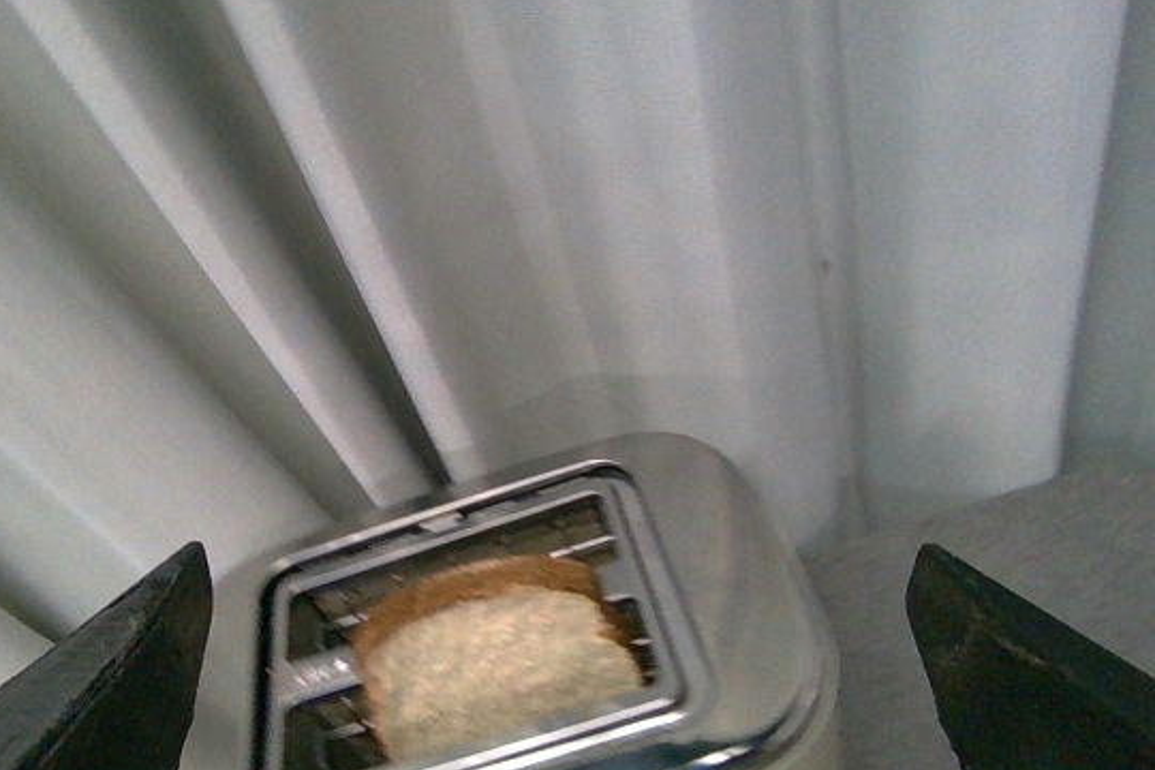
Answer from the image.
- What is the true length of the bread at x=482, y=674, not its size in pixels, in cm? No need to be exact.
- Maybe 10 cm.
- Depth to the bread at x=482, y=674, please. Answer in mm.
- The depth is 295 mm.
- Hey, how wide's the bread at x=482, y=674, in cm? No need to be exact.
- Just about 6 cm.
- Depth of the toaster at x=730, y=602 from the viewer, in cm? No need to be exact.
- Estimated at 29 cm.
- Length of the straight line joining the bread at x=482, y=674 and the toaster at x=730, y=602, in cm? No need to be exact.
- Around 9 cm.
